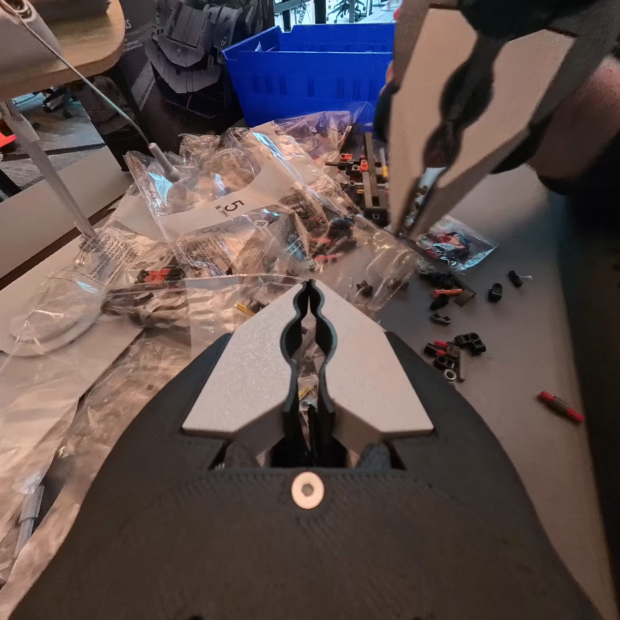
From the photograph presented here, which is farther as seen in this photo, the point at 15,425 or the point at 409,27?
the point at 15,425

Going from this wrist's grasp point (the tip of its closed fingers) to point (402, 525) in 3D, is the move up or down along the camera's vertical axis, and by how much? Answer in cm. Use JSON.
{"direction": "down", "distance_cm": 5.3}

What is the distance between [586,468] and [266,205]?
316 millimetres

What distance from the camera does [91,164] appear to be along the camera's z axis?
0.419m

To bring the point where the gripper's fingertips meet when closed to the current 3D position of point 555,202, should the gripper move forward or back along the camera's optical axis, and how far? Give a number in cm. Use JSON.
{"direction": "forward", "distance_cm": 14.1}

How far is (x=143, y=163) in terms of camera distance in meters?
0.280

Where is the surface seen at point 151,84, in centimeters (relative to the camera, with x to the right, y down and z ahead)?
(-20.8, -29.6, 34.1)

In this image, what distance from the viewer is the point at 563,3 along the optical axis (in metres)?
0.109

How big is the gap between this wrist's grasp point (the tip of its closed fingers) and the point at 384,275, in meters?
0.120

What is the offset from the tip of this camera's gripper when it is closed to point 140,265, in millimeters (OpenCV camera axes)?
(-157, -26, 90)

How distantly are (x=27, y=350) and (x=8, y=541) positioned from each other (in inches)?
5.42

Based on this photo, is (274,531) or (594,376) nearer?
(274,531)

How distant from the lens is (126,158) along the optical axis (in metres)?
0.277

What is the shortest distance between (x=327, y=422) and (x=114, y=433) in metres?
0.174

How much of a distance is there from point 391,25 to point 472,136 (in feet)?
1.765

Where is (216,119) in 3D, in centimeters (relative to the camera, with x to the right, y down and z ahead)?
(-16.3, -33.3, 45.4)

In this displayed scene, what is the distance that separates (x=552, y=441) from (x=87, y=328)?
1.148 feet

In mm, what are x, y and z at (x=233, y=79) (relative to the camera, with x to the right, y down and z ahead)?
(-122, -367, 415)

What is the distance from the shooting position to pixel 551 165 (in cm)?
22.4

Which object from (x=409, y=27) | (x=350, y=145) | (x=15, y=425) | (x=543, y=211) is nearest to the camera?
(x=409, y=27)

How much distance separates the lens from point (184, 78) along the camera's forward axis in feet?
1.242

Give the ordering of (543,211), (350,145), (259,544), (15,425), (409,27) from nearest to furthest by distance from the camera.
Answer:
(259,544), (409,27), (15,425), (543,211), (350,145)

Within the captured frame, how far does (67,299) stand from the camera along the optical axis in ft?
0.683

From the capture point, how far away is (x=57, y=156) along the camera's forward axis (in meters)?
2.070

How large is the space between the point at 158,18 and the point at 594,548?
620mm

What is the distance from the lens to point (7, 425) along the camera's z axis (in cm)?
15.5

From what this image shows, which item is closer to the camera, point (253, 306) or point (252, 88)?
point (253, 306)
